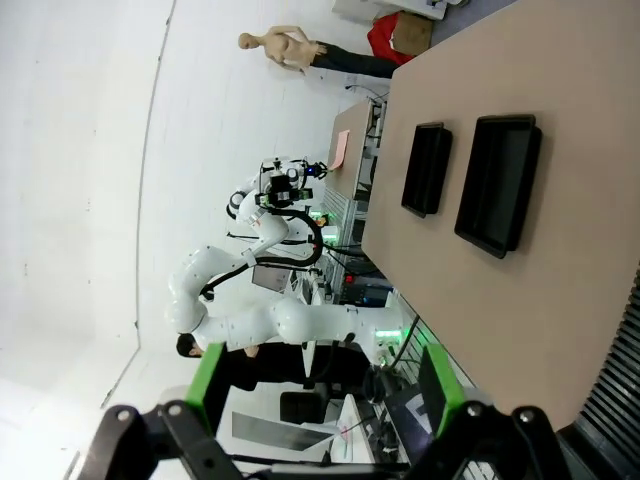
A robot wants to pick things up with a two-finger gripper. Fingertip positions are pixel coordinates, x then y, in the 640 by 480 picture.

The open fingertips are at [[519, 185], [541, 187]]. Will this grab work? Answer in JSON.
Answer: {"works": true}

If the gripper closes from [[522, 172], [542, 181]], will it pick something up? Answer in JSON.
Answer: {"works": true}

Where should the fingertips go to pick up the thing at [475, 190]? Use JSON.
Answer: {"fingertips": [[469, 247], [480, 221]]}

